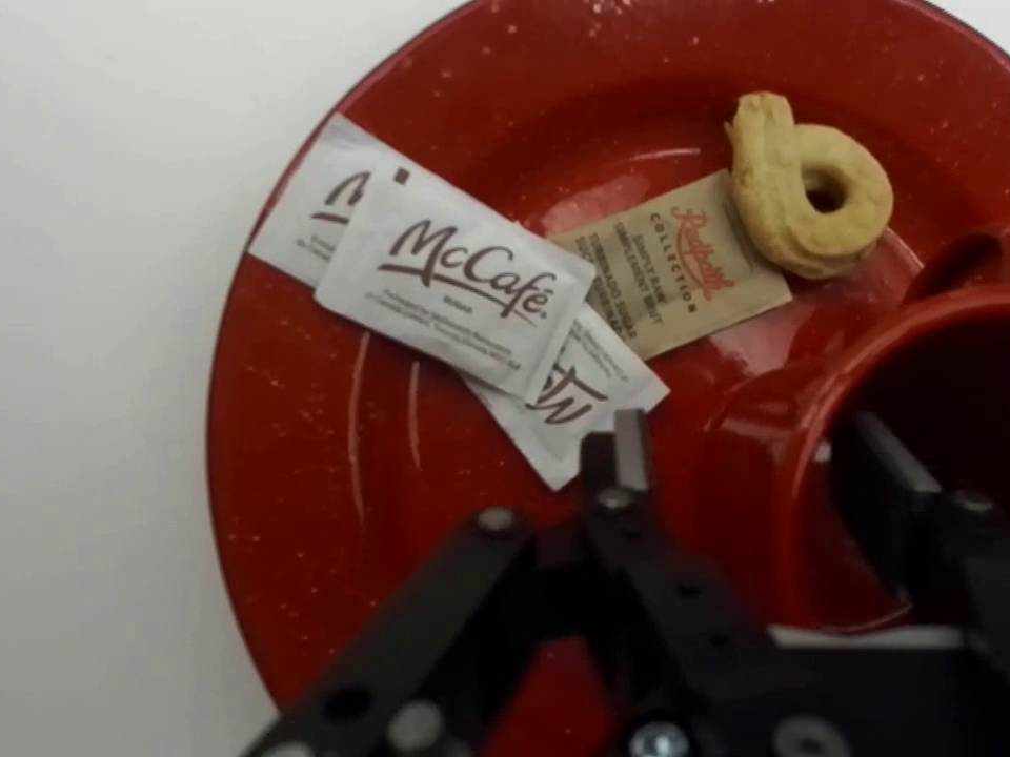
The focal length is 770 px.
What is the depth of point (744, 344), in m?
0.228
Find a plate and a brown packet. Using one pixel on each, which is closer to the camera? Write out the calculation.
Plate: pixel (287, 420), depth ≈ 20.5 cm
Brown packet: pixel (678, 263), depth ≈ 22.5 cm
Depths: 20.5 < 22.5
Closer to the camera: plate
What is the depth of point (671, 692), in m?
0.089
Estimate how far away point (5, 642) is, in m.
0.208
